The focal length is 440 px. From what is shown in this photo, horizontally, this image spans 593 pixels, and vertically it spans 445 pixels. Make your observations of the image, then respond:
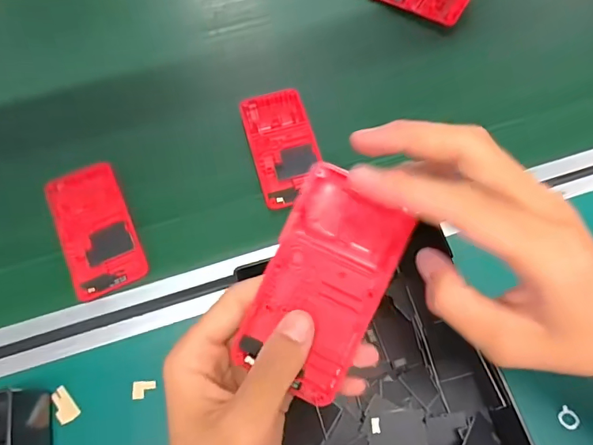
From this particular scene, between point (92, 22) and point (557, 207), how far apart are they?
3.260 ft

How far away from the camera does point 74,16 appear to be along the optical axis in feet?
2.952

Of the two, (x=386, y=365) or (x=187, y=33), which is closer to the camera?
(x=386, y=365)

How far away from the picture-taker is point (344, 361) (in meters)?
0.237

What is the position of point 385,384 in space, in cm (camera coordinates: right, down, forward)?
(6.6, 12.0, 32.9)

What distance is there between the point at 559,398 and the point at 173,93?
3.296ft

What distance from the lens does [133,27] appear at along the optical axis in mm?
986

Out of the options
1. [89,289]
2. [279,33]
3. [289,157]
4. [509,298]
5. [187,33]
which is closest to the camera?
[509,298]

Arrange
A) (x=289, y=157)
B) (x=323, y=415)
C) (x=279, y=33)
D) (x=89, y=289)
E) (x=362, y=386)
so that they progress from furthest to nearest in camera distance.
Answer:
(x=279, y=33), (x=289, y=157), (x=89, y=289), (x=323, y=415), (x=362, y=386)

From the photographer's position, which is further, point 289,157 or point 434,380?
point 289,157

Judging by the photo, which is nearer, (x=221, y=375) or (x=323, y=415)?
(x=221, y=375)

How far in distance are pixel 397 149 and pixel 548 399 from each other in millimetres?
266

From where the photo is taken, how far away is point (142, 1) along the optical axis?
97.0 cm

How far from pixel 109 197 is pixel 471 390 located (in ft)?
1.127

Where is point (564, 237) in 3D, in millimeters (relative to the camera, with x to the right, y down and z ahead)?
(113, 6, 186)

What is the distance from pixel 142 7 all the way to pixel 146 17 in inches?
0.83

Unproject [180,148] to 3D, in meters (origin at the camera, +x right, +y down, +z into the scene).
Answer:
(-0.295, -0.188, 1.120)

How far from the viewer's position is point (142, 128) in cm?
105.9

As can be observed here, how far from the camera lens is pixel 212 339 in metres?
0.244

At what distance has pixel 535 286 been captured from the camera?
192 mm

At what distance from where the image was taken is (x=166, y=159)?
1098mm

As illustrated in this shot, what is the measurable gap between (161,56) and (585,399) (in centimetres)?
103.4

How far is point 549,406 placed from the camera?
1.135 feet
